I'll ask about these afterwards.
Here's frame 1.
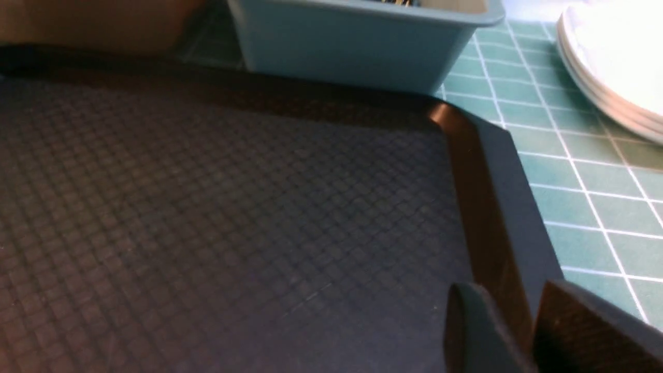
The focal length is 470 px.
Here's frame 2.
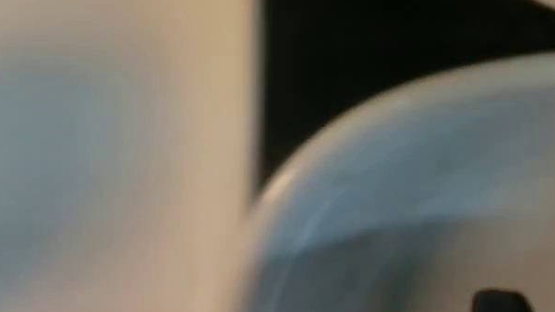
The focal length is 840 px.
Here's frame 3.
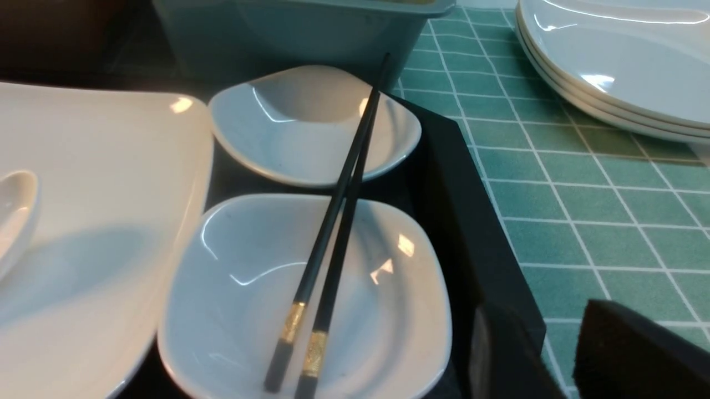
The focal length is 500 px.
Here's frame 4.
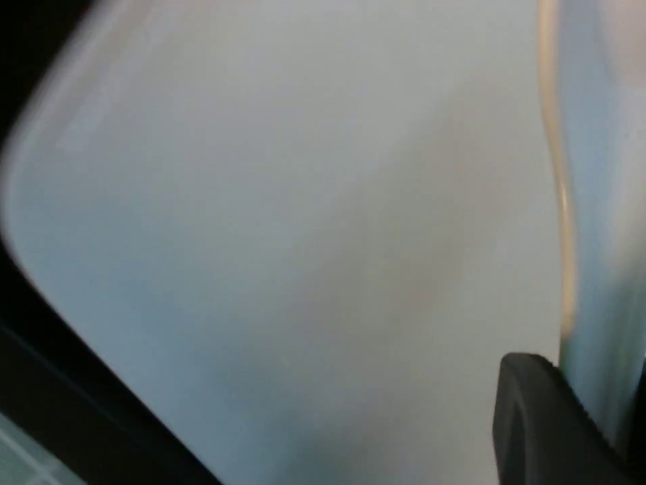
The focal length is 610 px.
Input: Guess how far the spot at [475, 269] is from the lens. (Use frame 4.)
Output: 22.7 centimetres.
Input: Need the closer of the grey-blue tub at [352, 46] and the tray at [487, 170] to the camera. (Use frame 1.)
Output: It's the tray.
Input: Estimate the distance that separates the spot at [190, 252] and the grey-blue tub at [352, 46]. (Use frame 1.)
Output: Straight line: 20.3 centimetres.
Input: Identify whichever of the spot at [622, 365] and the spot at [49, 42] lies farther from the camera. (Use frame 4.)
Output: That would be the spot at [49, 42].
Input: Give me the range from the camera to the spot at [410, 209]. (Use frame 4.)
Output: I'd estimate 22.2 centimetres.
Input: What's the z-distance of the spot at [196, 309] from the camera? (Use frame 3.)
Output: That's 23.0 centimetres.
